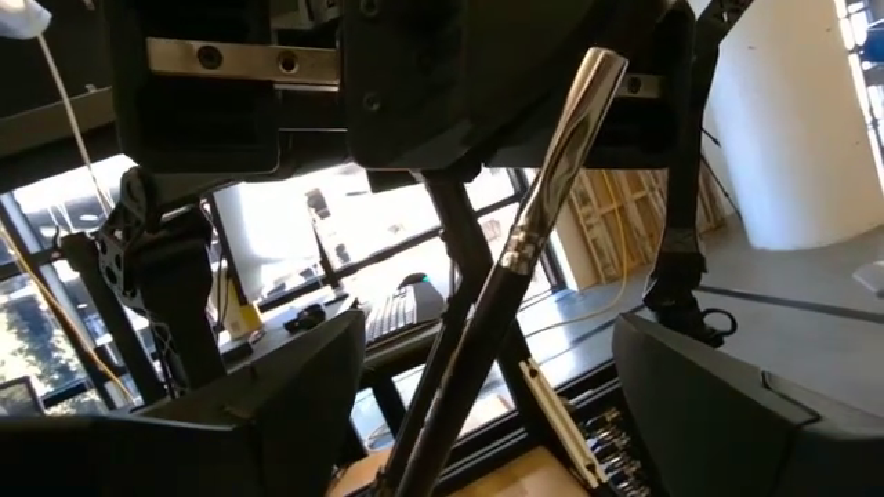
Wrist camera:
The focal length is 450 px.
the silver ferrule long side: 0.041 metres.
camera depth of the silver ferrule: 0.076 metres.
